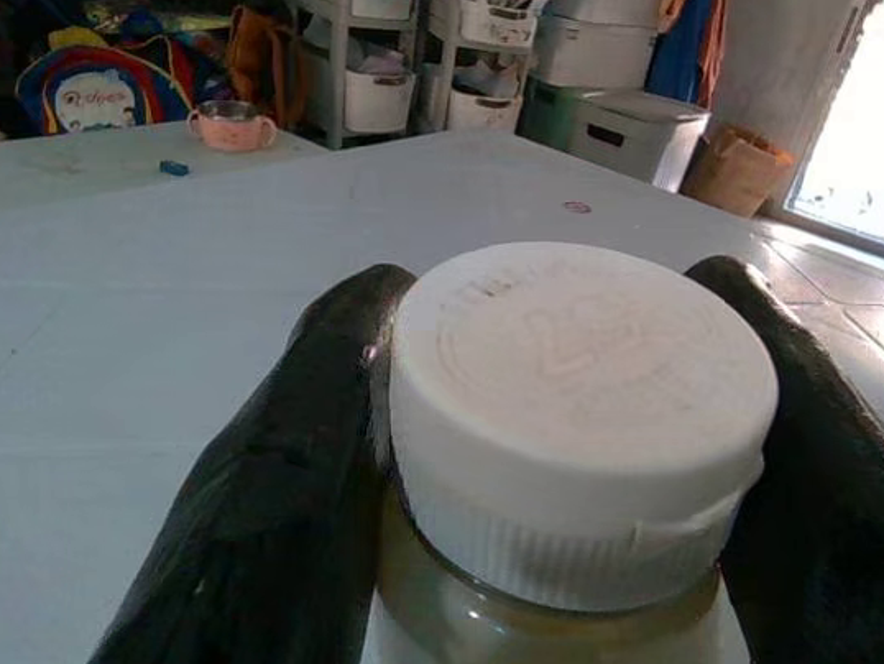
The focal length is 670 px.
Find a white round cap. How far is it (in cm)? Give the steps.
Pixel: (584, 400)
Opposite edges: (390, 386), (760, 468)
Apparent size = sqrt((760 - 390)^2 + (468 - 386)^2) = 379 px
Physical size: about 3.5 cm
Distance = focal length * physical size / apparent size = 670 * 3.5 / 379 = 6.2 cm
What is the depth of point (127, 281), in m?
0.336
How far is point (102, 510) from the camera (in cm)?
21.7
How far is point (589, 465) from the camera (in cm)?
5.3
